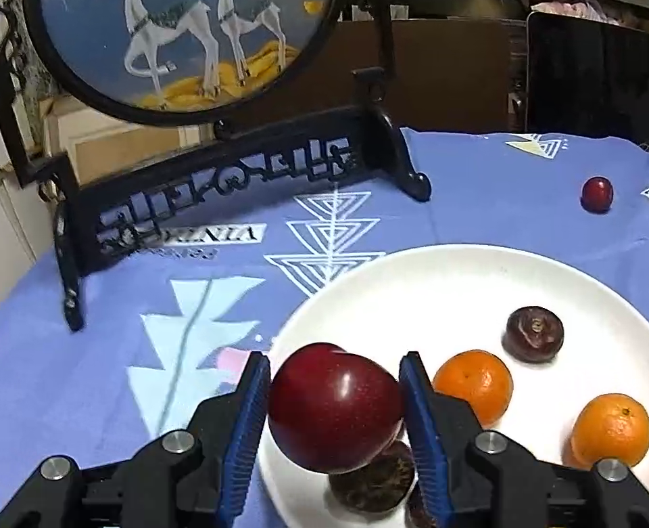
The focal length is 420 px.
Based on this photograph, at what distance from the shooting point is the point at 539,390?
0.223 metres

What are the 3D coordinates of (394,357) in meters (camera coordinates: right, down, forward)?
(0.045, 0.060, 0.259)

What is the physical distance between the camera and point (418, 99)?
1062mm

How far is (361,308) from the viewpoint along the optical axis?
0.920ft

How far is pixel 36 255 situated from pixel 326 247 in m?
1.312

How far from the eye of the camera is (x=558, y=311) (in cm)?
26.5

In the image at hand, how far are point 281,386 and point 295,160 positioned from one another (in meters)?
0.356

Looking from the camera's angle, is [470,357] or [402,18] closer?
[470,357]

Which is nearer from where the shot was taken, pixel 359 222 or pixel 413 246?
pixel 413 246

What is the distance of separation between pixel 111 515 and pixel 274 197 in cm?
41.2

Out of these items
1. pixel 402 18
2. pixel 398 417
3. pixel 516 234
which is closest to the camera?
pixel 398 417

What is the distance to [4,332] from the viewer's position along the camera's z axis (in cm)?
31.6

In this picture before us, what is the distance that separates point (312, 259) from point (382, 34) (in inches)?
10.10

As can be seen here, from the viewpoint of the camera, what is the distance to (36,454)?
0.214 metres

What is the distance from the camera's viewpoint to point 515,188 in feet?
1.465

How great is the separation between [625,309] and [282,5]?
0.387m

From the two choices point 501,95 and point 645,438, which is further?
point 501,95

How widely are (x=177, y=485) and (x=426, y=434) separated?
2.09 inches

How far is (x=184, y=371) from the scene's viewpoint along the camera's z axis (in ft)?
0.895

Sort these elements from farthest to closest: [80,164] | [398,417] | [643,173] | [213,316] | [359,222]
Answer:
[80,164]
[643,173]
[359,222]
[213,316]
[398,417]

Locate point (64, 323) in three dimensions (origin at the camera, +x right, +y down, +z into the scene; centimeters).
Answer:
(-23.9, 5.5, 32.6)

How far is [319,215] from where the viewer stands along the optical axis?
43.2 cm

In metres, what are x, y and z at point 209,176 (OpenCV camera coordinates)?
(-0.116, -0.088, 0.401)
